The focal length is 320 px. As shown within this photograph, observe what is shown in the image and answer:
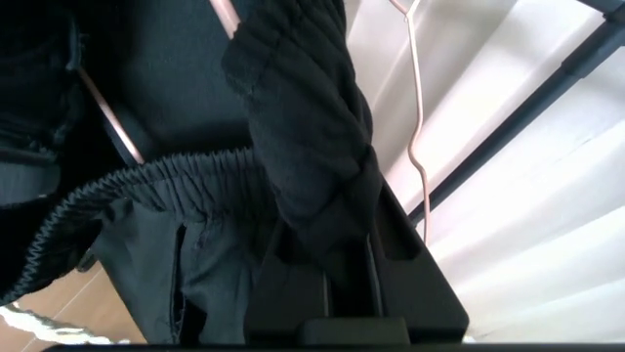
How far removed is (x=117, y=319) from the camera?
101.7 cm

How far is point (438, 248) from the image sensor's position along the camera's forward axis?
37.12 inches

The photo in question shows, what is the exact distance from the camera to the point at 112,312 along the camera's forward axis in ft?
3.36

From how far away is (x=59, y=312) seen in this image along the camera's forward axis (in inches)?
39.54

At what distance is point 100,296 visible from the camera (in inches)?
41.02

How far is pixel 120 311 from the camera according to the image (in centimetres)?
103.5
